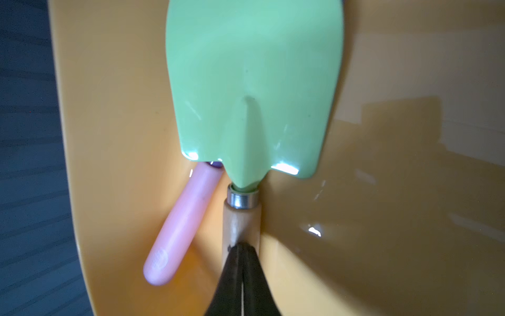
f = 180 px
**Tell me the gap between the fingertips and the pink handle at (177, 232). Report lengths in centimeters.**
It's 5.6 cm.

